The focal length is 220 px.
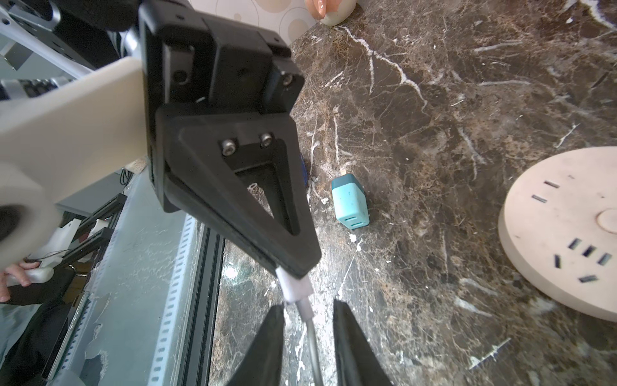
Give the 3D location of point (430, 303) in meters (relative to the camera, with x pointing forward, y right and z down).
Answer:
(0.184, 0.104, 0.088)

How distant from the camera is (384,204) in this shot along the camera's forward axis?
241mm

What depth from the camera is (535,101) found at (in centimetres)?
20.4

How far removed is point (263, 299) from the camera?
0.27 m

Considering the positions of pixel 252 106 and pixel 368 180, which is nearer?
pixel 252 106

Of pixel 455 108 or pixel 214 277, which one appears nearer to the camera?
pixel 455 108

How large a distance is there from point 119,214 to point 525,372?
923 mm

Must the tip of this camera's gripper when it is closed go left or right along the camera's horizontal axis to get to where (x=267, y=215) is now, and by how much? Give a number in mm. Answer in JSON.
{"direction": "left", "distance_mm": 19}

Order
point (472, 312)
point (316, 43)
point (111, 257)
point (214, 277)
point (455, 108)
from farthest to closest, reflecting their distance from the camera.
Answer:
point (111, 257)
point (316, 43)
point (214, 277)
point (455, 108)
point (472, 312)

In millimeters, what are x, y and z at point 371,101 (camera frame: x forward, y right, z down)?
(314, 92, -123)

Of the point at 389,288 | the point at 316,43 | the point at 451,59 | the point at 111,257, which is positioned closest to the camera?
the point at 389,288

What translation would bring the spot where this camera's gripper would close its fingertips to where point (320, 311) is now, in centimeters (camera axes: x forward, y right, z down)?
(13.5, 1.3, 6.7)

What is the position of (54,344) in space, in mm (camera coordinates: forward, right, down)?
(543, -639, 356)

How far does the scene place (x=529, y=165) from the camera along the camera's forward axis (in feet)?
0.61

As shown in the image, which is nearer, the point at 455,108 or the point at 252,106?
the point at 252,106

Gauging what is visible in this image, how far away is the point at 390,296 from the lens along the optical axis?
20.1 centimetres

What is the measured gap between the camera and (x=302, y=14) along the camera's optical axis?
0.55 m

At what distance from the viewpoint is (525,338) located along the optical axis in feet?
0.49

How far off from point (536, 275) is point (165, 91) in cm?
23.5

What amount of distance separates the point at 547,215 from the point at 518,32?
0.708 ft

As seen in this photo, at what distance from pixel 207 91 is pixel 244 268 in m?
0.27

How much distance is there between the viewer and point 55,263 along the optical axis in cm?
70.6

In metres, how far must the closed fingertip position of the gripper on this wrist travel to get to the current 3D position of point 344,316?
0.02

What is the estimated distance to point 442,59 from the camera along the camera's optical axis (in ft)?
0.91

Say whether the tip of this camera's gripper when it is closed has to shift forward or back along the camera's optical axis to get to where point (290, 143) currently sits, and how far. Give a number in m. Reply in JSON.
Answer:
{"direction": "forward", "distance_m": 0.024}

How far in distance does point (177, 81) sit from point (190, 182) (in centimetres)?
4.0

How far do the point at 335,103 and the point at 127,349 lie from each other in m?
0.53
